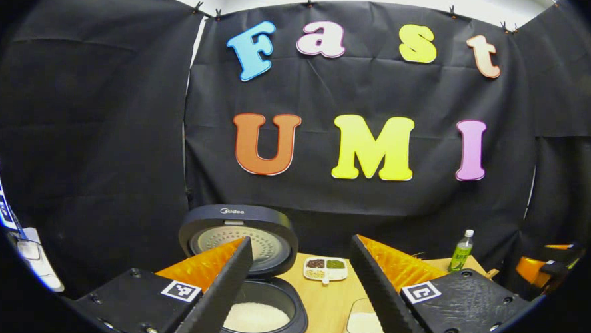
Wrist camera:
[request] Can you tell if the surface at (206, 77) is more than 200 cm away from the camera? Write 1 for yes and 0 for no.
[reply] 0
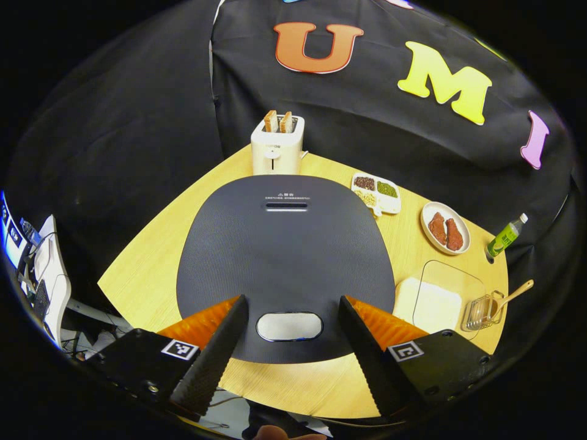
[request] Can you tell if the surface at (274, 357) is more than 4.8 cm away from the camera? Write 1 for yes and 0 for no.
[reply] 1
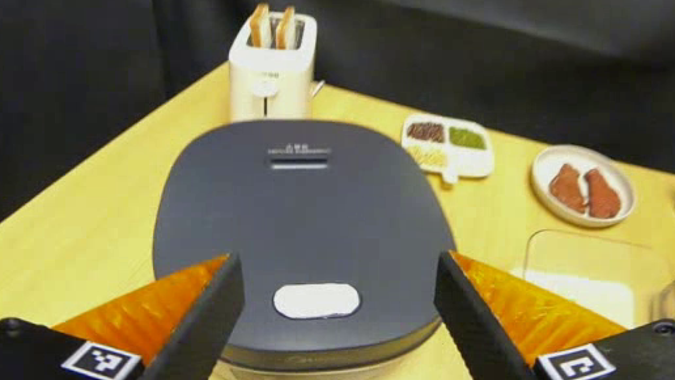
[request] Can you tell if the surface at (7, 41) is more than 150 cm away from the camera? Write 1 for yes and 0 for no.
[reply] 0
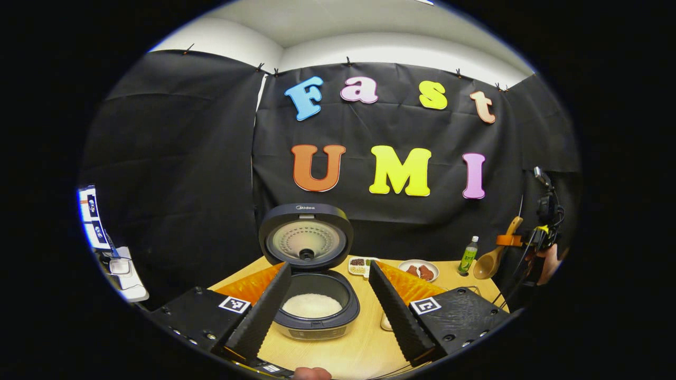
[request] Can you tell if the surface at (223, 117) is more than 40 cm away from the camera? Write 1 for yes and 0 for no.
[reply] 1
